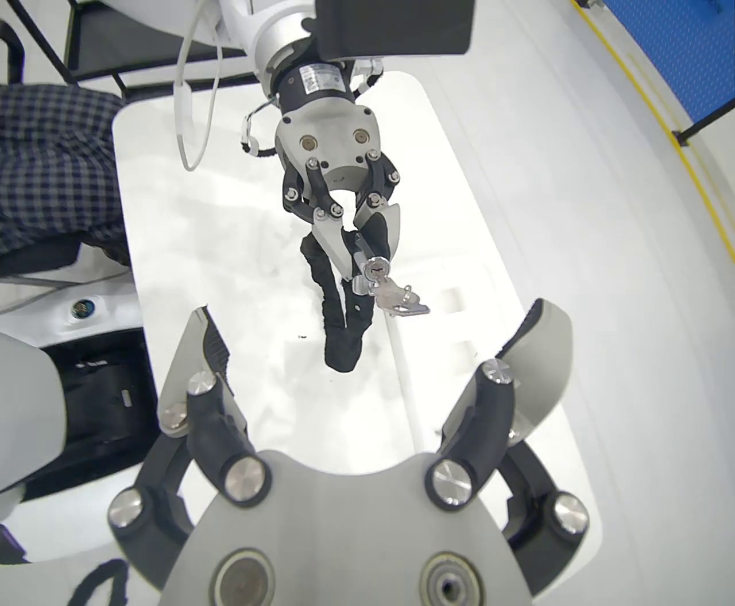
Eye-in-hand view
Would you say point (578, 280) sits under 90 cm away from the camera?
No
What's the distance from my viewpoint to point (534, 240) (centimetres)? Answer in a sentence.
Point (534, 240) sits 129.1 cm from the camera.
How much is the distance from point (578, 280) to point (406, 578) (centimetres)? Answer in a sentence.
As the crow flies, point (578, 280) to point (406, 578) is 164.9 cm.
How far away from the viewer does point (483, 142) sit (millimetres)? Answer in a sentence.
The depth of point (483, 142) is 1368 mm.
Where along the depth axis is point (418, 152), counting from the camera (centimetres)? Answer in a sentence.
The z-distance from the camera to point (418, 152) is 53.6 cm.
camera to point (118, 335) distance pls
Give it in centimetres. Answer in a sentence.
From the lens, point (118, 335) is about 61.3 cm away.
